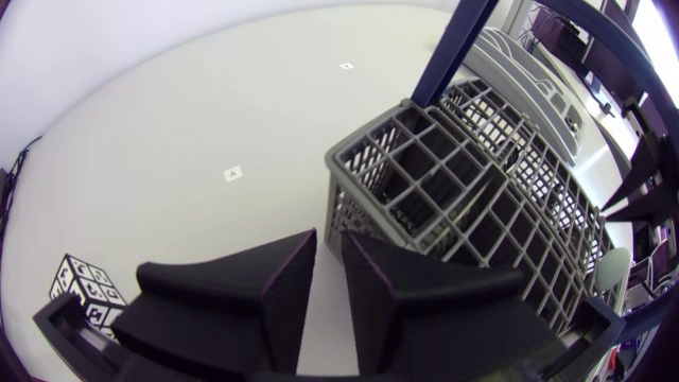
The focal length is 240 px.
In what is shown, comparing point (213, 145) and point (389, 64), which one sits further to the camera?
point (389, 64)

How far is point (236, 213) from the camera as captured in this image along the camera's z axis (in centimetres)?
20.6

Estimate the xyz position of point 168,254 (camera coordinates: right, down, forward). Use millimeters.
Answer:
(-149, 75, 177)

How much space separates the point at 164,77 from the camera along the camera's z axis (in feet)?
1.035

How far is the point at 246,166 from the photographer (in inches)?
9.22

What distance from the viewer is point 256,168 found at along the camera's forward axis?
0.234m

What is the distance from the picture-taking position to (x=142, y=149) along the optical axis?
0.777 ft

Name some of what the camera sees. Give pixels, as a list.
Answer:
- small patterned cube (81, 285)

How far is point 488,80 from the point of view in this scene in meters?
0.357

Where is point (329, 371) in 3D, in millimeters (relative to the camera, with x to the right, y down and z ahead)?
(0, 154, 139)

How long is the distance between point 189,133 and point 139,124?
0.337 feet

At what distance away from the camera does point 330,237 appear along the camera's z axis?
17.9cm

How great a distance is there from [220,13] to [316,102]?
349 mm

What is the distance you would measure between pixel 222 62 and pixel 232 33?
0.113m

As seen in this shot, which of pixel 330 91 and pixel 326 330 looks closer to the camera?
pixel 326 330

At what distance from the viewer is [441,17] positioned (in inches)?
21.95

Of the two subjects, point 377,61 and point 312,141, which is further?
point 377,61
